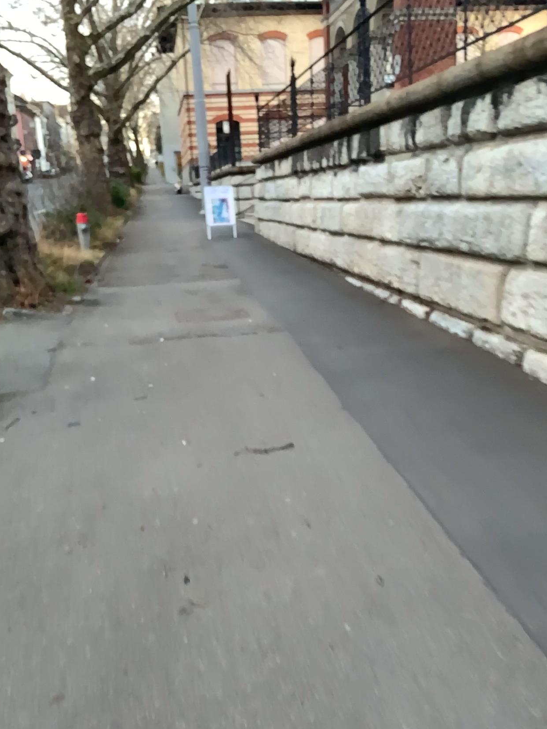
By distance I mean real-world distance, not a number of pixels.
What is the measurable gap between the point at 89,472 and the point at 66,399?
125cm

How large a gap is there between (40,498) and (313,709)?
1888 mm

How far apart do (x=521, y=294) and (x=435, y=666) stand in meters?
3.29

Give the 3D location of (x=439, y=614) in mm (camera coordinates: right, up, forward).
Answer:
(544, -822, 2347)

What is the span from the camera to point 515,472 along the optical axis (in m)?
3.35

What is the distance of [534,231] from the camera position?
4.70 metres

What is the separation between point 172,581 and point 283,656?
1.96ft

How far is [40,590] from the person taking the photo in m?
2.61

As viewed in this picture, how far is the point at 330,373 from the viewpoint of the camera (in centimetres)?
501

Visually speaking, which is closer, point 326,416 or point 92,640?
point 92,640

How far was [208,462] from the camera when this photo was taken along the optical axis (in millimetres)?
3647

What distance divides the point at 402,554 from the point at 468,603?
0.37m

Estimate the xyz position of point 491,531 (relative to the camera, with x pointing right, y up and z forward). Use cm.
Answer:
(87, -66, 283)

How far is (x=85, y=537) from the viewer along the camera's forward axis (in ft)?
9.72

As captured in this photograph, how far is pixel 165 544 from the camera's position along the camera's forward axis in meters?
2.87

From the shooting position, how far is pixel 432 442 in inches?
148

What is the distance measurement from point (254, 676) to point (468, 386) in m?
2.93

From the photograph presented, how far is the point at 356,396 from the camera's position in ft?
14.9

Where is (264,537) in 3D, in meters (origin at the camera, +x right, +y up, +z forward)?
(-0.04, -0.71, 2.89)
